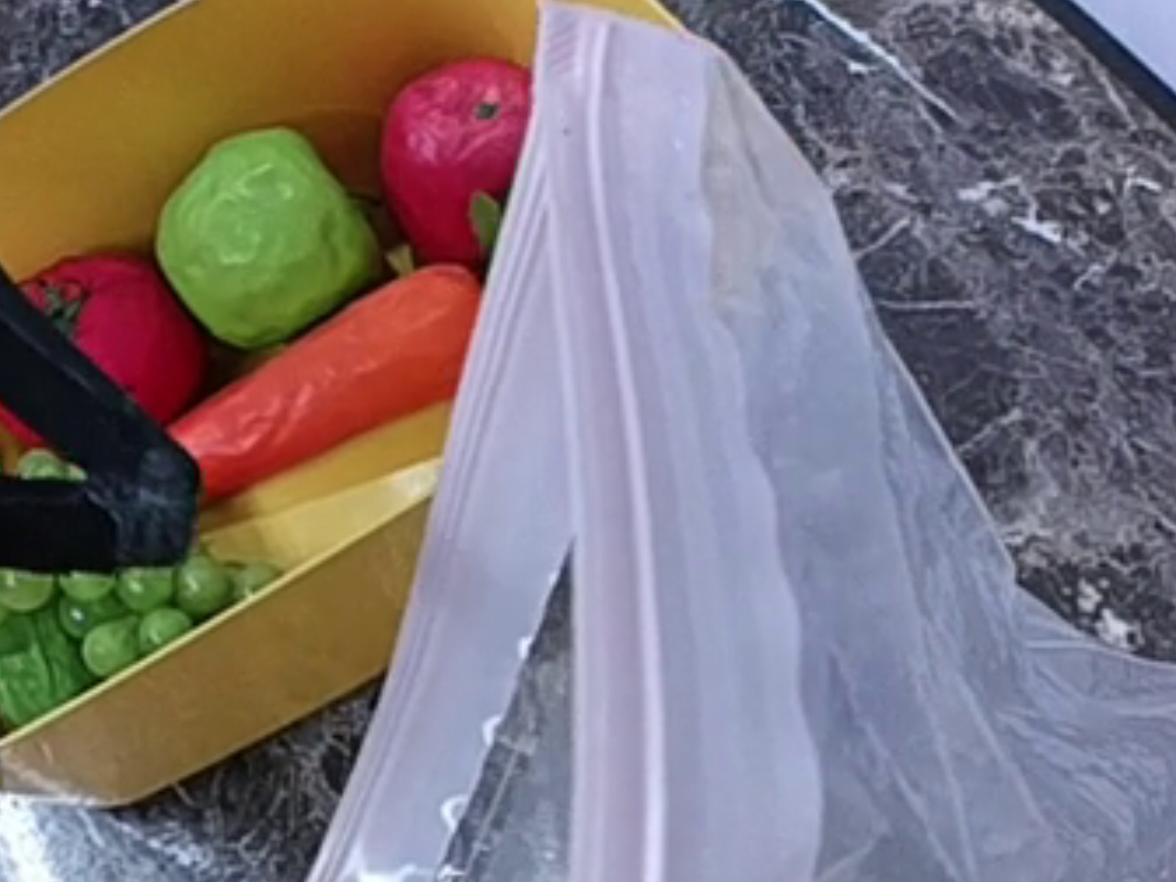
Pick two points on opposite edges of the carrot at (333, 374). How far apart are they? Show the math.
Physical span ≈ 3.6 cm
Endpoints: (313, 333), (361, 430)
Span in pixels = √((361 - 313)² + (430 - 333)²) = 108 px
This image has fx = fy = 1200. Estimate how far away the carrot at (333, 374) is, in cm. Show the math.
Depth = focal length · physical span / span in pixels = 1200 · 3.6 / 108 = 40.0 cm
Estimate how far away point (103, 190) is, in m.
0.407
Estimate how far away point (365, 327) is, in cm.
39.1
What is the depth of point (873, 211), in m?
0.423
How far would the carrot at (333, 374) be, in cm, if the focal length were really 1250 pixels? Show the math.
Depth = focal length · physical span / span in pixels = 1250 · 3.6 / 108 = 41.7 cm
